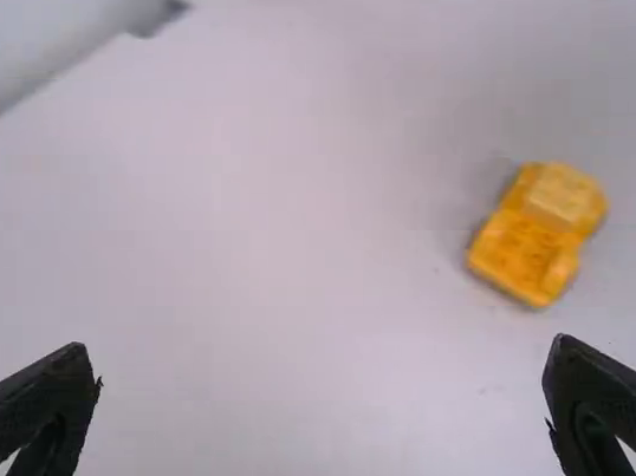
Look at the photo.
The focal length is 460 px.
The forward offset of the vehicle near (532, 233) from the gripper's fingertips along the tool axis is 17.8 cm.
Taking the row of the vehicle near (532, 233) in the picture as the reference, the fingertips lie below it.
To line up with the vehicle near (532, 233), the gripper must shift right.
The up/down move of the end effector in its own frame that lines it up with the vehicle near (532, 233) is 7.4 cm down.
